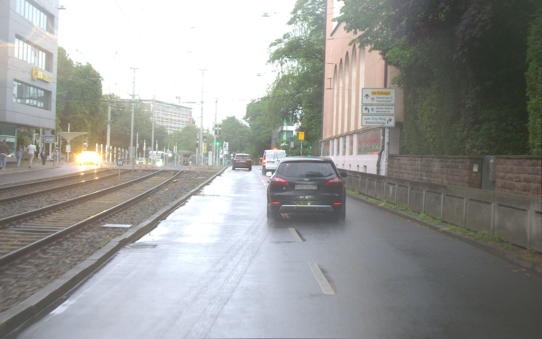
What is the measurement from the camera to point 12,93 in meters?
63.4

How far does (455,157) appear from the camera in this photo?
2978 cm

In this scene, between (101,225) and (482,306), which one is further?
(101,225)

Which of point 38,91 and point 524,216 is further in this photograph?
point 38,91

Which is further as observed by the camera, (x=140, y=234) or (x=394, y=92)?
(x=394, y=92)

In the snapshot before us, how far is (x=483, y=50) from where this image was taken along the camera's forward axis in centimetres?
2724

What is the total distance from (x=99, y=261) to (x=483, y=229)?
7.88 m

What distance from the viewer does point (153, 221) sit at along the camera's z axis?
19.1m

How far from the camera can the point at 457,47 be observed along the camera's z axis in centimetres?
2753

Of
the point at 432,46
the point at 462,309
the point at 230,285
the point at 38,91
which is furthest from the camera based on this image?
the point at 38,91

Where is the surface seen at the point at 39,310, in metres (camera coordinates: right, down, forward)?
(-2.11, 1.32, 8.89)

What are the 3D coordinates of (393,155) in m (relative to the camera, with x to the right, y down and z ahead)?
(5.61, -0.47, 43.51)

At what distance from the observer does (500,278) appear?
1211 cm

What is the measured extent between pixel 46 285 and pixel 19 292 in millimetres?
613

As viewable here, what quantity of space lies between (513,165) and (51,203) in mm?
11732

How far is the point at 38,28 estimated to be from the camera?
69.0 m

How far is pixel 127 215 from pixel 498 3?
35.9 feet

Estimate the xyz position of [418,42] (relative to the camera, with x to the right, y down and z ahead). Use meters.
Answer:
(4.53, -3.72, 29.40)

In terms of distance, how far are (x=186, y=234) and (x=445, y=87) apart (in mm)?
17274

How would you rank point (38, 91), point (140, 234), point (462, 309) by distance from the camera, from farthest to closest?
point (38, 91), point (140, 234), point (462, 309)

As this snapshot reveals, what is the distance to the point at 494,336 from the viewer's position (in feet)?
27.1

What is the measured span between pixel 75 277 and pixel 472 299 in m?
4.37

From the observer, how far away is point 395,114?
40841 mm
